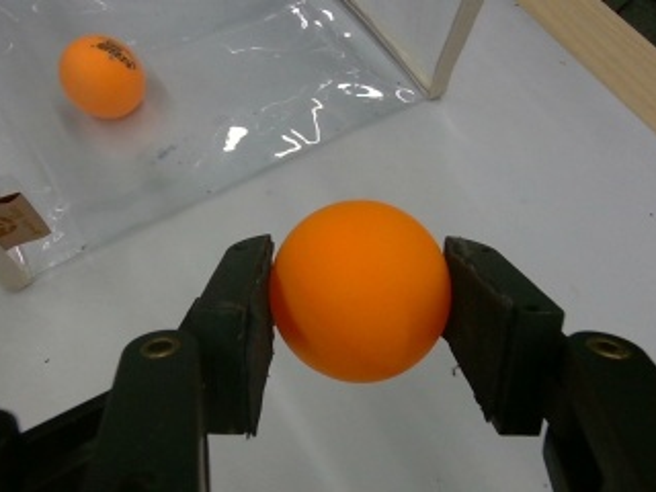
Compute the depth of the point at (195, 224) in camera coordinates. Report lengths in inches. 8.6 inches
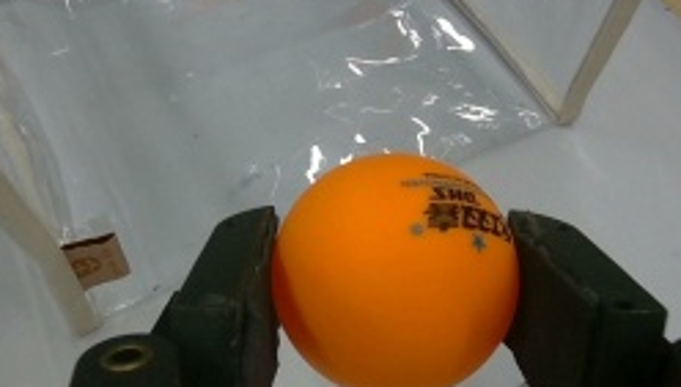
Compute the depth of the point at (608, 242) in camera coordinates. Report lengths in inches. 10.5 inches
